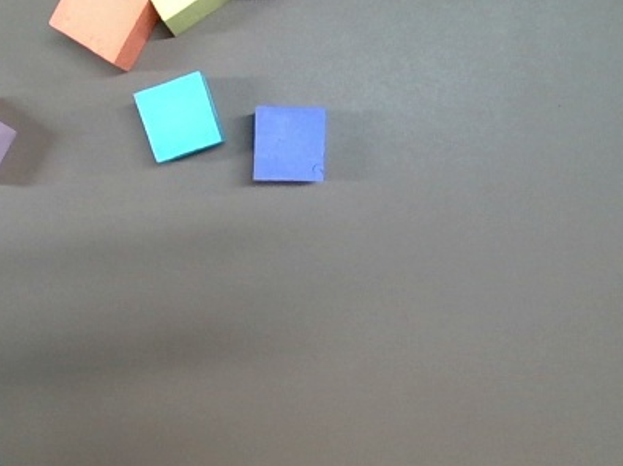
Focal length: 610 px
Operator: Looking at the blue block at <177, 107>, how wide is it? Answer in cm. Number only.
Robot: 6.0
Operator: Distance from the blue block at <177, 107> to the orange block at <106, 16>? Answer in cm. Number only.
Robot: 9.1
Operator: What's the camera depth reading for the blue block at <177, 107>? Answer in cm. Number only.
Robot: 50.9
